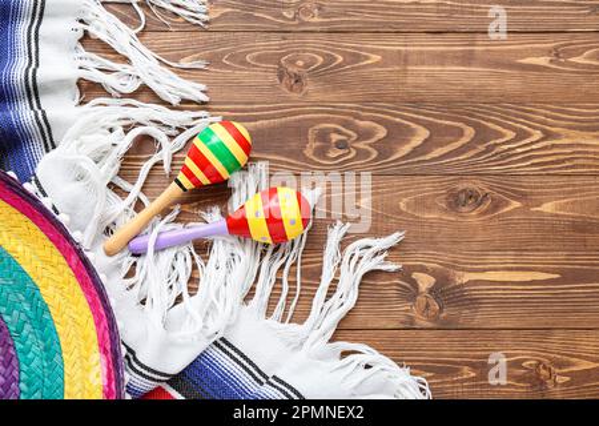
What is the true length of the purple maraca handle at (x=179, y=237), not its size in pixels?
0.4ft
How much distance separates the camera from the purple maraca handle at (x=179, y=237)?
4.2ft
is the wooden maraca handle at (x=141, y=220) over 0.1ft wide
no
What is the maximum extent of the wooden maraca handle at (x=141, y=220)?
0.4ft
